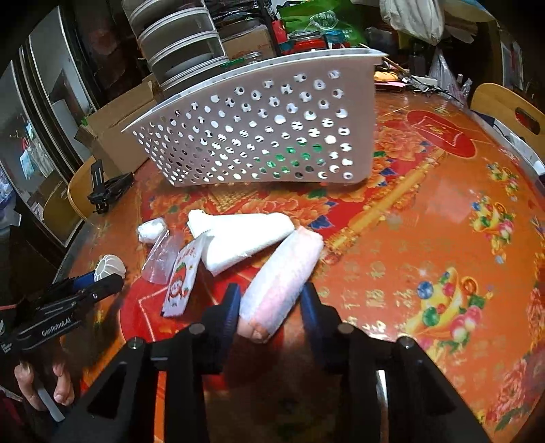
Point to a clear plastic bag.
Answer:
[162,259]

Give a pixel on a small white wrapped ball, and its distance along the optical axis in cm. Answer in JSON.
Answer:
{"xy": [152, 230], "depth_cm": 20.6}

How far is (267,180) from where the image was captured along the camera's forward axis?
8.30 inches

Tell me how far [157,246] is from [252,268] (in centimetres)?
9.9

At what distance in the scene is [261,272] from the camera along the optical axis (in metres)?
0.129

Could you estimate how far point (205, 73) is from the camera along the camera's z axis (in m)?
0.450

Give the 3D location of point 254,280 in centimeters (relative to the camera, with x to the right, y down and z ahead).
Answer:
(-0.9, 2.8, 12.5)

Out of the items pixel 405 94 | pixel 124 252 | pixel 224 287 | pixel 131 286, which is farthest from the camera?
pixel 405 94

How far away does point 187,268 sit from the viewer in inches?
5.50

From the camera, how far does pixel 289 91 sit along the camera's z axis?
0.391 feet

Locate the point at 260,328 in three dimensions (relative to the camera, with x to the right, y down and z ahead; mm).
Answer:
(-5, 50, 104)

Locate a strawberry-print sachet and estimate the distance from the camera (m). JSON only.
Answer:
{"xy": [182, 281], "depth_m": 0.138}

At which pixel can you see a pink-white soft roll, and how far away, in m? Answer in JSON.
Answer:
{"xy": [284, 273], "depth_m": 0.123}

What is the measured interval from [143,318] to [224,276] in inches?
3.74

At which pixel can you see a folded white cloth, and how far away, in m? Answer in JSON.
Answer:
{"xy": [242, 240], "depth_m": 0.153}

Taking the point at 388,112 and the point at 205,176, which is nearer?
the point at 205,176

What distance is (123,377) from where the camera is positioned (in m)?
0.050

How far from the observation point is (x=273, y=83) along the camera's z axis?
0.385 ft

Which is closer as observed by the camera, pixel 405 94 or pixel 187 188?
pixel 187 188

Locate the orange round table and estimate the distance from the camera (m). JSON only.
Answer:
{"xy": [426, 222], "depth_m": 0.142}

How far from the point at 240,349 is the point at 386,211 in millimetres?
160

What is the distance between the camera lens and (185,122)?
164 mm

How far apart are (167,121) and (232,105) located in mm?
77
